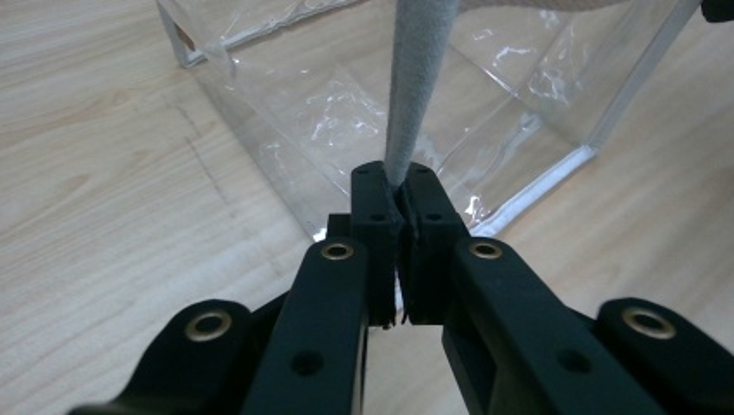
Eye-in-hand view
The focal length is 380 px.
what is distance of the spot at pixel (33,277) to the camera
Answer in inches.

7.8

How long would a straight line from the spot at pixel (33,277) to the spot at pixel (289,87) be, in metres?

0.195

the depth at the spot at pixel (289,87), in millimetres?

285

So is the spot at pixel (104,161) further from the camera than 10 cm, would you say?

yes

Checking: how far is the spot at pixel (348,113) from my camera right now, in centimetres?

27.5

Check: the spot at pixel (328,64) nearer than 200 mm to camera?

no

